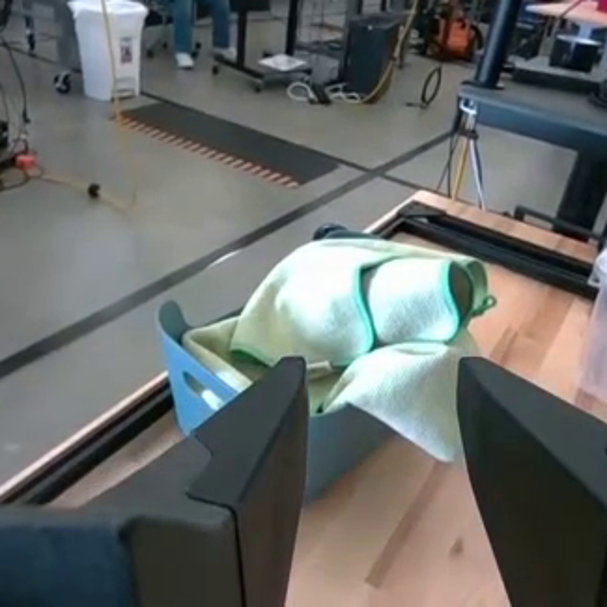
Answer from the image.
Prompt: Compute the distance along the gripper's forward axis from the finger tips to the green towel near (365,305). Answer in cm. Digits only.
Response: 35.2

Prompt: Check the distance from my fingertips to the teal basket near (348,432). Answer in cm. Digits only.
Response: 35.9

